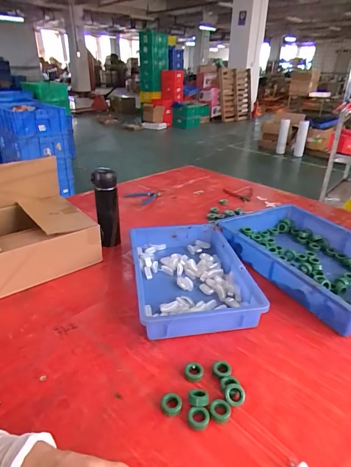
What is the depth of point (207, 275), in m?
0.714
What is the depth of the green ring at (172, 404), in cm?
47.8
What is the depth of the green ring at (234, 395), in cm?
48.2
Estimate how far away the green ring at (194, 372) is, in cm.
52.8
